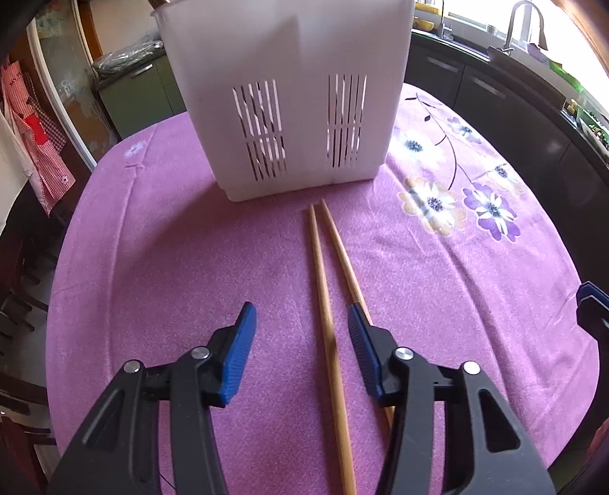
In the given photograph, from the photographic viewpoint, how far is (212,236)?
17.1cm

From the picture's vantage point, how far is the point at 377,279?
14.7cm

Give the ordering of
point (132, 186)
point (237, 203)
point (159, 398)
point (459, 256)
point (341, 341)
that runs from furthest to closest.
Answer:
point (132, 186), point (237, 203), point (459, 256), point (341, 341), point (159, 398)

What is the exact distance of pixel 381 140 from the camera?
0.514 feet

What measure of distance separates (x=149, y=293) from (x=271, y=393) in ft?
0.372

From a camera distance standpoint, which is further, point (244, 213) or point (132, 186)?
point (132, 186)

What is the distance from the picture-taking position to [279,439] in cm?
9.8

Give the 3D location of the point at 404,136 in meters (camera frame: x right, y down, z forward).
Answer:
(0.114, -0.128, 0.233)

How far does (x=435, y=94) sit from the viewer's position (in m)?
0.624

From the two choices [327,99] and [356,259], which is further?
[356,259]

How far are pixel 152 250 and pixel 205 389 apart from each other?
0.487ft

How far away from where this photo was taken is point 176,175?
215 millimetres

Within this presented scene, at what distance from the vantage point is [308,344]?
5.04 inches

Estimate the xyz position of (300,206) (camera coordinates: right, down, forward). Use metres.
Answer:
(-0.003, -0.031, 0.181)

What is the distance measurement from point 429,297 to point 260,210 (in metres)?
0.139

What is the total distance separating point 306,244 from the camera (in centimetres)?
16.3

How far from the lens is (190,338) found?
0.131 meters

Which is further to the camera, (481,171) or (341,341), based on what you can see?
(481,171)

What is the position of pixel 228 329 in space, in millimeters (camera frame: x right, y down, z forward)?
(-32, 35, 93)

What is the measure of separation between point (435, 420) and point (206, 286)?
173mm

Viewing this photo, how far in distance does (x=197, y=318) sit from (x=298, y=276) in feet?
0.237

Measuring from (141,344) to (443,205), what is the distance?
262 millimetres

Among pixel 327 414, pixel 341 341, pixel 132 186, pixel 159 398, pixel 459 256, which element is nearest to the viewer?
pixel 159 398
